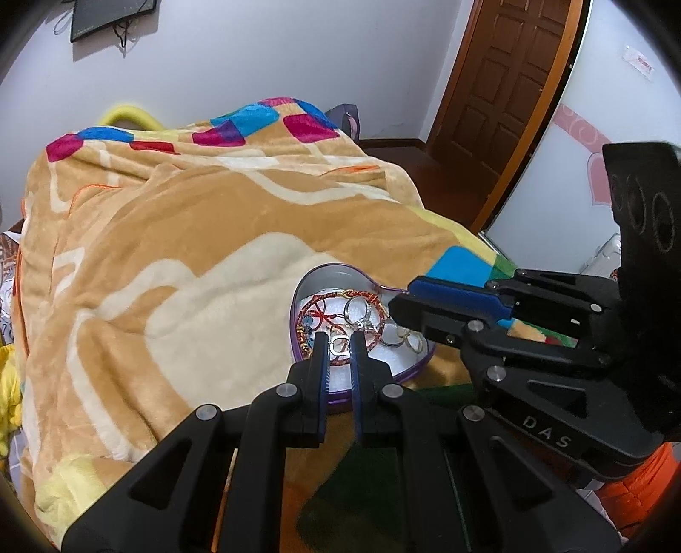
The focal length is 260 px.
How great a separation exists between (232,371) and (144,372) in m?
0.066

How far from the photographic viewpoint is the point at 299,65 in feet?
3.387

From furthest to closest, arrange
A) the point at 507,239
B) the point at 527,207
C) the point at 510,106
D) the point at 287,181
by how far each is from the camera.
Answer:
the point at 510,106, the point at 507,239, the point at 527,207, the point at 287,181

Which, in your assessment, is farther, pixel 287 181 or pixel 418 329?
pixel 287 181

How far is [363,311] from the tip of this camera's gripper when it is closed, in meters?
0.054

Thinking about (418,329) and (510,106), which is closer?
(418,329)

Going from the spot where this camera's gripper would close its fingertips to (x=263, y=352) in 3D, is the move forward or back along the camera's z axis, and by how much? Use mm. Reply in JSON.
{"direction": "forward", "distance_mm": 39}

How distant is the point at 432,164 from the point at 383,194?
1.779 m

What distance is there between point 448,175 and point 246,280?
1.970m

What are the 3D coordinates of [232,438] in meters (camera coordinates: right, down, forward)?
(-0.033, 0.050, 0.063)

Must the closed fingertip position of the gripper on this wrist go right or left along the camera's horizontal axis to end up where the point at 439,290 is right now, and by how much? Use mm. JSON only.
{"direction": "right", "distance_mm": 53}

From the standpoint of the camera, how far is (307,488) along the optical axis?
111mm

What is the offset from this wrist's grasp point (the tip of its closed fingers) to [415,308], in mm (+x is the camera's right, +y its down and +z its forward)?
(37, -18, -7)

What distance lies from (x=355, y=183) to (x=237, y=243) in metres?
0.256

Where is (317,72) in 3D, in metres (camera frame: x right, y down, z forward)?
(-0.125, -1.101, 1.115)

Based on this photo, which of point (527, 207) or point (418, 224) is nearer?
point (418, 224)

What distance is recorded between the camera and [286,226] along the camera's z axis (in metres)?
0.235

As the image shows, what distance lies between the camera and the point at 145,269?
174mm

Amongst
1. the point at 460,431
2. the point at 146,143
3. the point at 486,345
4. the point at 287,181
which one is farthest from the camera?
the point at 146,143

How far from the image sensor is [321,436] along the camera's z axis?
0.221ft

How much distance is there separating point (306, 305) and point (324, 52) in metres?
1.482

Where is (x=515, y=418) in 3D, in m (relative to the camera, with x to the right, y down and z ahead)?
(0.058, 0.048, 0.062)

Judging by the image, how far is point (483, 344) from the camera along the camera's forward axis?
87mm

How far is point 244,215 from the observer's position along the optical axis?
0.225 meters

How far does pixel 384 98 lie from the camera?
1.479 metres

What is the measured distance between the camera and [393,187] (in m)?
0.466

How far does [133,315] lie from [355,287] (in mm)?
178
